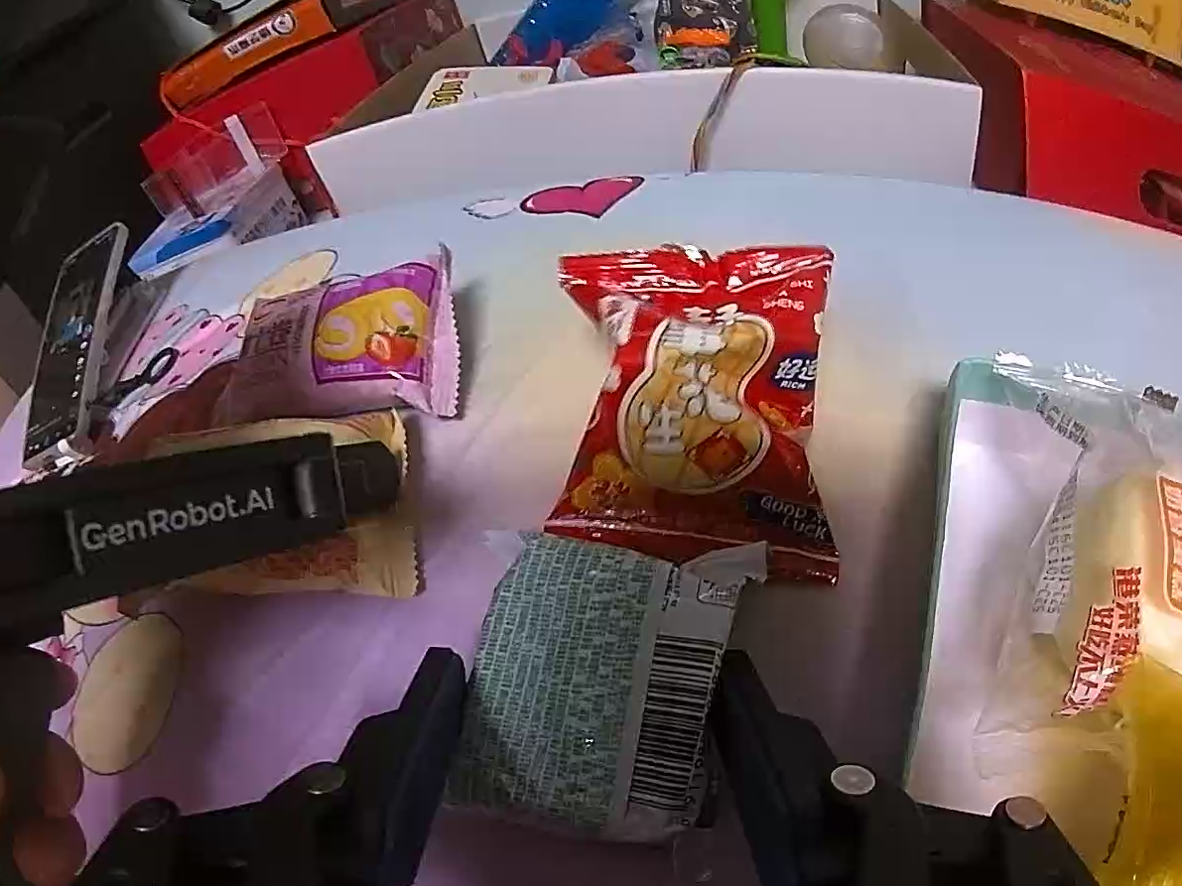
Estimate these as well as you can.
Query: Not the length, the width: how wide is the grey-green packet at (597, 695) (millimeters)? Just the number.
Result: 46
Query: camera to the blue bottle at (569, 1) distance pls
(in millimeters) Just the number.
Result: 398
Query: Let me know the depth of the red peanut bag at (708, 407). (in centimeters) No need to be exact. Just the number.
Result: 13
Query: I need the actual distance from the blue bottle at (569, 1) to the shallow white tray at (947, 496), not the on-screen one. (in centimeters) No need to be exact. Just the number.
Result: 52
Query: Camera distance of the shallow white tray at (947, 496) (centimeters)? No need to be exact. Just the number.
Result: 12
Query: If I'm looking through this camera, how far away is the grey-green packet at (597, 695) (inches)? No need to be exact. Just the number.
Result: 4
